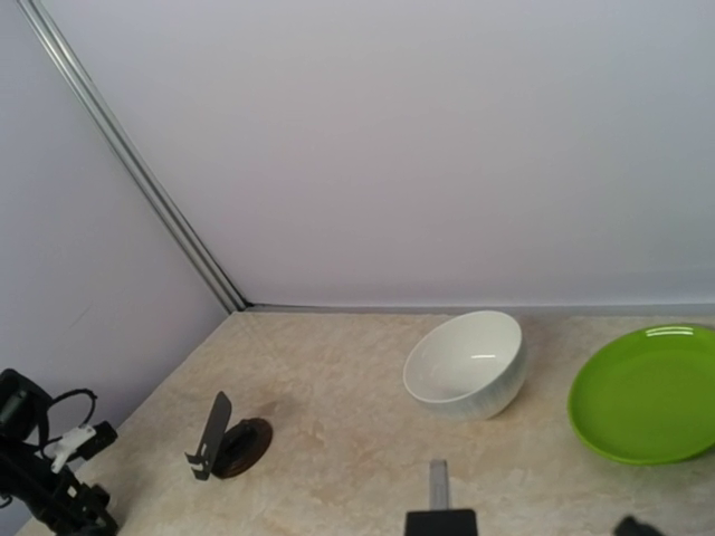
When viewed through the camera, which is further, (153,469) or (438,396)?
(153,469)

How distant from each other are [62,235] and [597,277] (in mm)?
831

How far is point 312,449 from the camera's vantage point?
61.6cm

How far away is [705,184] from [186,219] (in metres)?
0.863

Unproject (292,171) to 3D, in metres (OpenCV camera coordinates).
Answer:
(-0.081, -0.132, 0.764)

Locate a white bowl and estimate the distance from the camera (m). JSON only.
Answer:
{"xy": [465, 364], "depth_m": 0.557}

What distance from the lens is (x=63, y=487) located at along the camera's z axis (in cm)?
61.0

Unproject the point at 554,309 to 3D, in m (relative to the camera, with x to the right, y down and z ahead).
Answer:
(0.229, 0.047, 0.624)

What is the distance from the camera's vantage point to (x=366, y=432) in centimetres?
59.5

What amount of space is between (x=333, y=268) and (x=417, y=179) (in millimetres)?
260

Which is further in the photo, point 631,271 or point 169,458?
point 169,458

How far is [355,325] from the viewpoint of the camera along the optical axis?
0.801 m

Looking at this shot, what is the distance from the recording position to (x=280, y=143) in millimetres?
740

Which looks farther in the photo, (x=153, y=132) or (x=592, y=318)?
(x=153, y=132)

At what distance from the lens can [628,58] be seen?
16.32 inches

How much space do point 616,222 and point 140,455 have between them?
27.95 inches

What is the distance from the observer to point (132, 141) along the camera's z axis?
977 mm

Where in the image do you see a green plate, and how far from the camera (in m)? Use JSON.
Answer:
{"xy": [648, 393], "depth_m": 0.437}

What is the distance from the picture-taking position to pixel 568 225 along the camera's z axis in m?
0.555
